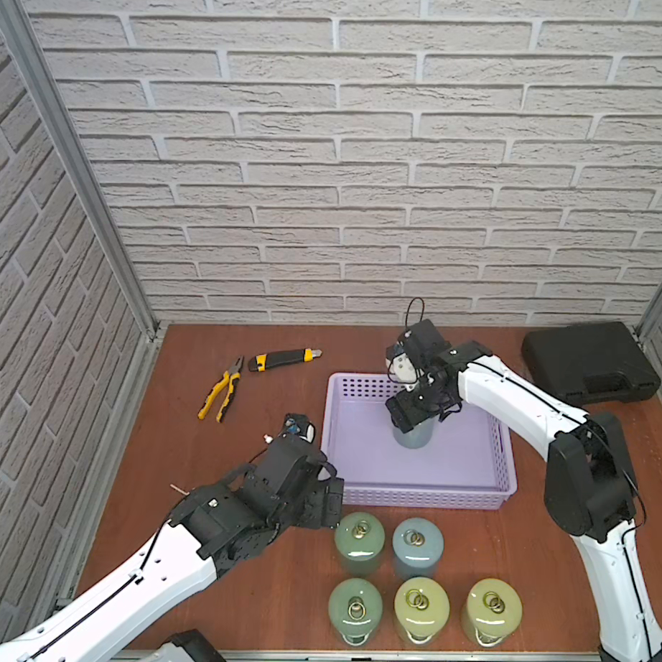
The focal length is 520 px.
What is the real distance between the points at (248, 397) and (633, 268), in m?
0.89
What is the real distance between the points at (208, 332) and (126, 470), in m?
0.38
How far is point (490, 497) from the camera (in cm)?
89.4
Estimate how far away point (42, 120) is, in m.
0.86
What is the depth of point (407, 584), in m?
0.78
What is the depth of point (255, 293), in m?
1.20
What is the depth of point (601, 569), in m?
0.62
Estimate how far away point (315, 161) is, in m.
0.96
